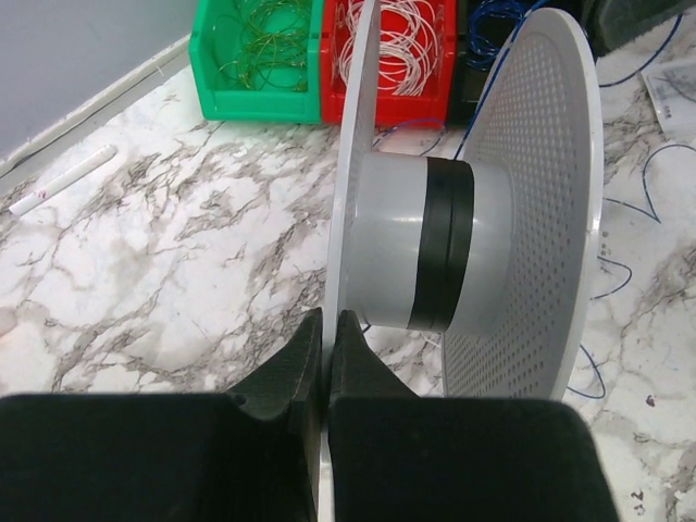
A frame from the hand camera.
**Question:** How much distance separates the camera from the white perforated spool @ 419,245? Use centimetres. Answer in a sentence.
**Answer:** The white perforated spool @ 419,245 appears at a camera distance of 16.3 cm.

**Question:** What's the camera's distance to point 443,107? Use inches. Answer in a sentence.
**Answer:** In camera coordinates, point 443,107 has a depth of 15.8 in.

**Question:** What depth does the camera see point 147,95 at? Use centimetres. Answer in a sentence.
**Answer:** Point 147,95 has a depth from the camera of 47.4 cm.

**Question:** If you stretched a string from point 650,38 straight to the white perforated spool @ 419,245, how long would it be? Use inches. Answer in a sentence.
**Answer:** The actual distance between point 650,38 and the white perforated spool @ 419,245 is close to 18.7 in.

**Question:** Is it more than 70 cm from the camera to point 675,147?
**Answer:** nope

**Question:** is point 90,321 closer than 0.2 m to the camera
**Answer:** nope

